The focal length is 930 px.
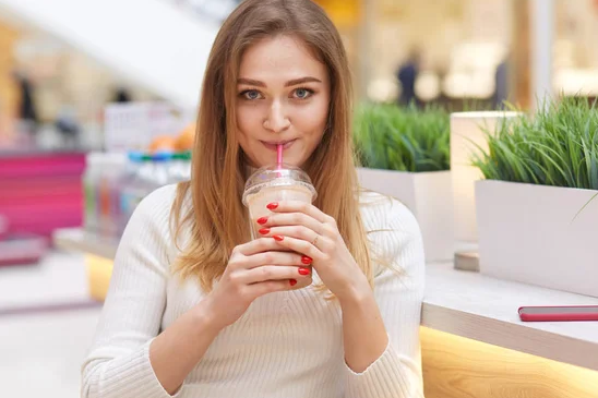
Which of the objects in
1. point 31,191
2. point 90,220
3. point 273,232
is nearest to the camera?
point 273,232

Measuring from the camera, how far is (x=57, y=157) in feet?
30.1

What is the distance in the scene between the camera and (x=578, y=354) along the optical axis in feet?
5.09

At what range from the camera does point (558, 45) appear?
8275 mm

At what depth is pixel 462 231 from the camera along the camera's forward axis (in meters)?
2.49

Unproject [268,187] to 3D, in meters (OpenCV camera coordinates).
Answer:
(-0.05, -0.02, 1.60)

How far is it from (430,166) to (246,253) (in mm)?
1041

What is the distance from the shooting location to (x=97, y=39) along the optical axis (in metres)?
8.03

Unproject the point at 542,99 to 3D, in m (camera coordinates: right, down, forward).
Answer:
(0.56, -0.23, 2.13)

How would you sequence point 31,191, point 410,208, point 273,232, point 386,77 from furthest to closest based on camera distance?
1. point 386,77
2. point 31,191
3. point 410,208
4. point 273,232

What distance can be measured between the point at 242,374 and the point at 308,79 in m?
0.60

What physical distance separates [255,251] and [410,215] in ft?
1.79

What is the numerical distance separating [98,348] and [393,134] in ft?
3.53

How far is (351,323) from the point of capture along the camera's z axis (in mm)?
1713

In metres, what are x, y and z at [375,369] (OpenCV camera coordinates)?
(0.15, 0.32, 1.75)

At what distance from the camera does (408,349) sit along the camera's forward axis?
187cm

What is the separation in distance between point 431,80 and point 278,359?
9197 millimetres

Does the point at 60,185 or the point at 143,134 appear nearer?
the point at 143,134

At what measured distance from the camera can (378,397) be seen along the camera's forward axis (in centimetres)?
178

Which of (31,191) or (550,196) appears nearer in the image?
(550,196)

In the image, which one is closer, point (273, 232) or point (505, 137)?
point (273, 232)

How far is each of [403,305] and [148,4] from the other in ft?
23.0

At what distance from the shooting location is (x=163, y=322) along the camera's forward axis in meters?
1.92
